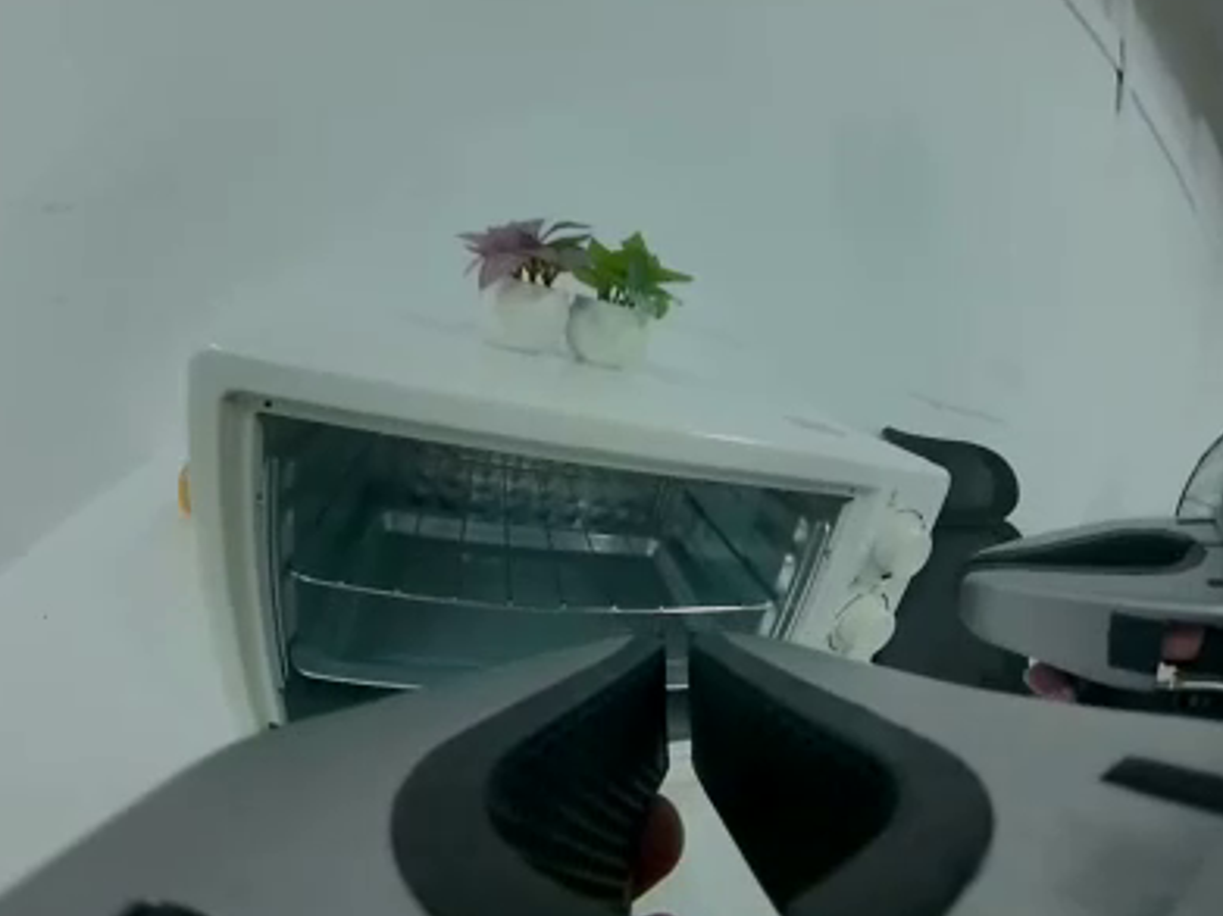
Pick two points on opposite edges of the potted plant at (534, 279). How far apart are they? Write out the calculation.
Real span: about 8.2 cm
Edges: (521, 219), (550, 347)
Span in pixels = sqrt((550 - 521)^2 + (347 - 219)^2) = 131 px
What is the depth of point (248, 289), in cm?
44.0
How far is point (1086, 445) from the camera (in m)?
1.138
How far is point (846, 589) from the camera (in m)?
0.292
